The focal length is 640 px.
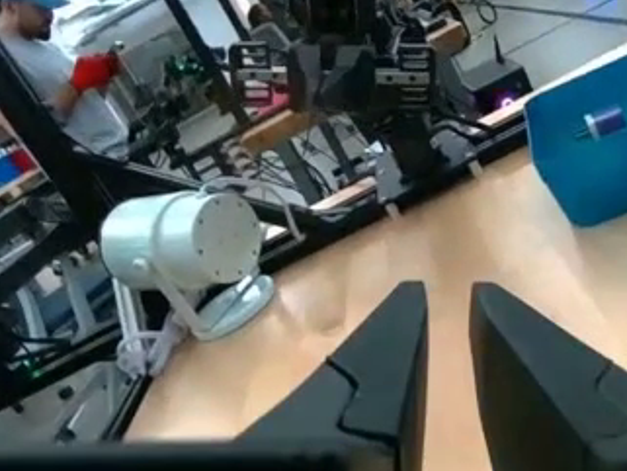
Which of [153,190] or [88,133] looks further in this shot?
[88,133]

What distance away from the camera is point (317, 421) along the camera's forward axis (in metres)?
0.063

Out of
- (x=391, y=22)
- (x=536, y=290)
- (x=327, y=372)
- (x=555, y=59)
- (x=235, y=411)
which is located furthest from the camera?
(x=555, y=59)

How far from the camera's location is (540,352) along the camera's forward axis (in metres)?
0.075

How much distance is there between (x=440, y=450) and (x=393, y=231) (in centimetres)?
35.3

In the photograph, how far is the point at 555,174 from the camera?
1.525 ft

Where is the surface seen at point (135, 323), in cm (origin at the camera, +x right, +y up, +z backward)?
(-19.2, -9.6, -73.6)

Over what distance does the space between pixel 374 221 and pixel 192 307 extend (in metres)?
0.225

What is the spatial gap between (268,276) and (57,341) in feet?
1.171

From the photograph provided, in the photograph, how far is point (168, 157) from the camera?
2168 millimetres

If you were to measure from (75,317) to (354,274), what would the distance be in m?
2.257

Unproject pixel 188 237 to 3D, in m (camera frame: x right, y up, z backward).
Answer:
(-0.118, -0.001, -0.636)

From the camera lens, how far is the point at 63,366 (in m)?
0.862

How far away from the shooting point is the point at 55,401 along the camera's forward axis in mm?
839

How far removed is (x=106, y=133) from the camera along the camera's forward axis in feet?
8.310

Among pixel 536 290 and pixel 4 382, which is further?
pixel 4 382

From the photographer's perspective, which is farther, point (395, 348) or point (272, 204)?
point (272, 204)

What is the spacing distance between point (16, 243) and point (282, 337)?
41.3cm

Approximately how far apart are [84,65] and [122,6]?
2.177m

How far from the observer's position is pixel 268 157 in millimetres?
2111

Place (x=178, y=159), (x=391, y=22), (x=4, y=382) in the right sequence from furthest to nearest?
1. (x=178, y=159)
2. (x=4, y=382)
3. (x=391, y=22)

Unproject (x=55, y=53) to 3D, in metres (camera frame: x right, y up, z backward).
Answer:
(-0.958, 0.686, -2.486)

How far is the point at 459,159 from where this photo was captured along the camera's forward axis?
70.6cm
